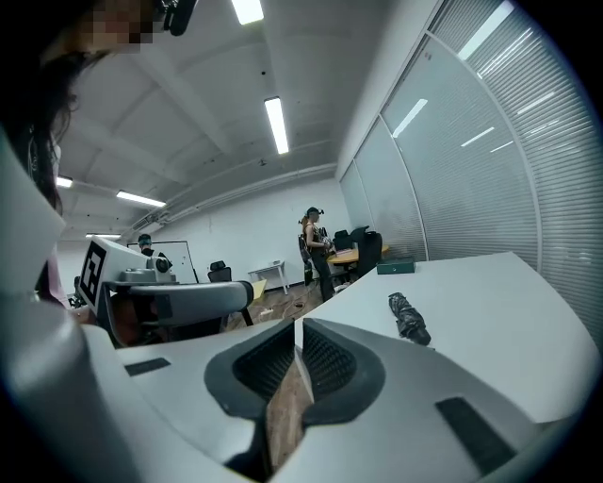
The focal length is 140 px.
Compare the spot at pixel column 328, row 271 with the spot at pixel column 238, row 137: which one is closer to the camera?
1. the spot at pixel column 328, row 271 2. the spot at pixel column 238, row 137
1. the spot at pixel column 328, row 271
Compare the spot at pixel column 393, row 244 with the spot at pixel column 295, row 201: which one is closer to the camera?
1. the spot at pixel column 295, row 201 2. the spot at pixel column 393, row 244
2. the spot at pixel column 393, row 244
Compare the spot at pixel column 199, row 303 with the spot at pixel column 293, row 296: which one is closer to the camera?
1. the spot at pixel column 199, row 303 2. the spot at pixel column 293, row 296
1. the spot at pixel column 199, row 303
